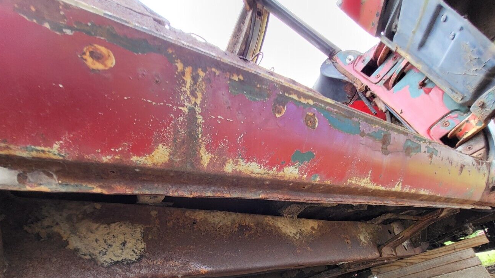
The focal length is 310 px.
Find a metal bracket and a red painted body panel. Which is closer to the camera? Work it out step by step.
Metal bracket: at (414, 230), depth ~ 100.0 cm
Red painted body panel: at (402, 92), depth ~ 121.7 cm
Depths: 100.0 < 121.7
Closer: metal bracket
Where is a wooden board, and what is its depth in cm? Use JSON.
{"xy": [432, 254], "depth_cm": 118.8}
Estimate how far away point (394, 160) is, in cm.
69.6
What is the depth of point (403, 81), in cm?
121.6
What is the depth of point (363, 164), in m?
0.648
